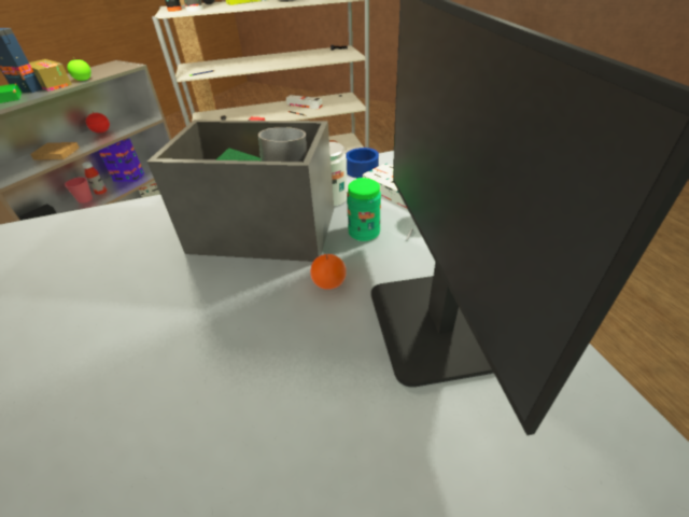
Find the real distance, not the image one, between the jar at <364, 209> and the monitor at <520, 197>. Give it in inches. A rough figure will do. Spell it out.
Answer:
Nineteen inches
Tell me the distance from the viewpoint to the jar at <364, 209>. Give it in inches. A rough figure will do. Spell it out.
Answer:
Thirty-one inches
For the log: distance between the spot at <393, 195> and the spot at <248, 228> in inches? A rough figure will do. Spell it out.
Answer:
Fifteen inches
Can you tell if the monitor at <520, 197> is closer to the camera than the spot at <349, 215>? Write 1 for yes and 0 for no.
Answer:
1
